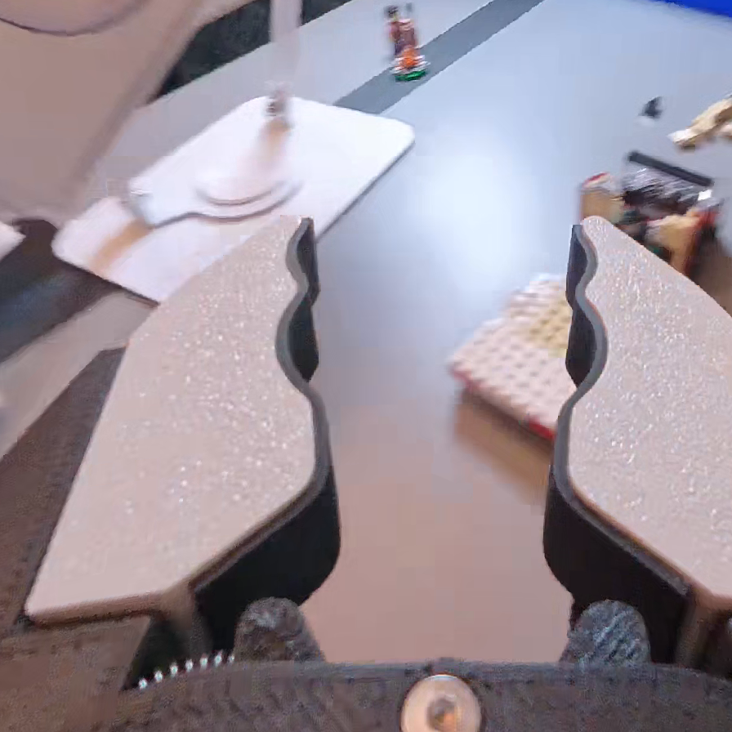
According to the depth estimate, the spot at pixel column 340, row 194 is forty-five centimetres from the camera.
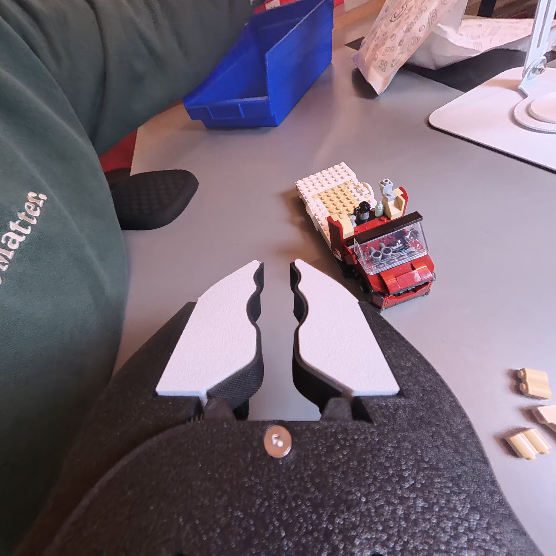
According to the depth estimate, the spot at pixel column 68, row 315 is twenty-two centimetres from the camera.
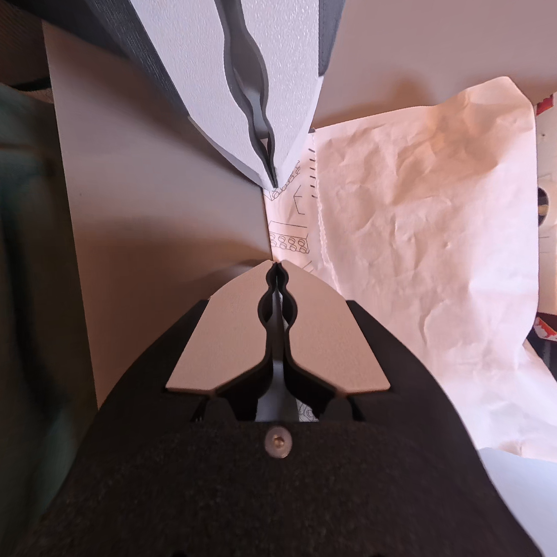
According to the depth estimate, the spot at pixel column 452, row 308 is ten centimetres from the camera.
